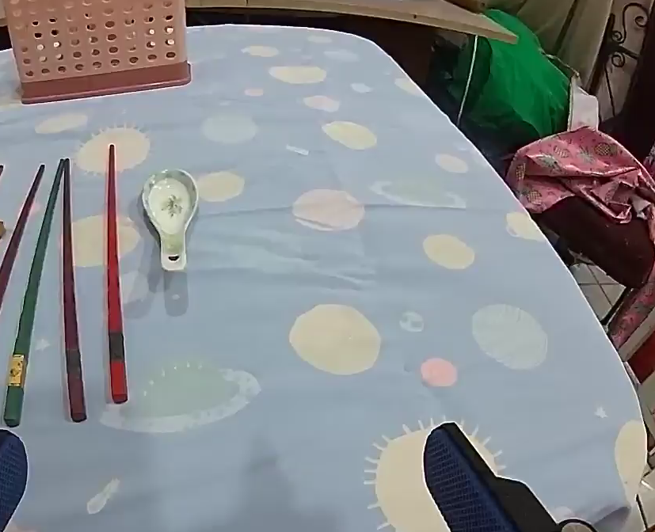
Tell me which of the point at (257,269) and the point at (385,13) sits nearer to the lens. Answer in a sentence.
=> Measured from the camera, the closer of the point at (257,269) and the point at (385,13) is the point at (257,269).
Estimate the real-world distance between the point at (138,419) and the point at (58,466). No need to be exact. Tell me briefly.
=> Straight-line distance, the point at (138,419) to the point at (58,466): 0.04m.
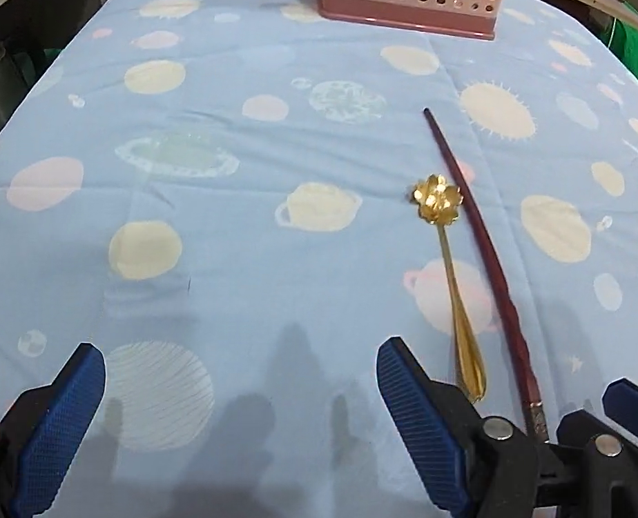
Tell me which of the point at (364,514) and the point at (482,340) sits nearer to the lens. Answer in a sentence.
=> Measured from the camera, the closer of the point at (364,514) and the point at (482,340) is the point at (364,514).
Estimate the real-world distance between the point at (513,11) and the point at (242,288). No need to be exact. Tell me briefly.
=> Straight-line distance, the point at (513,11) to the point at (242,288): 0.53m.
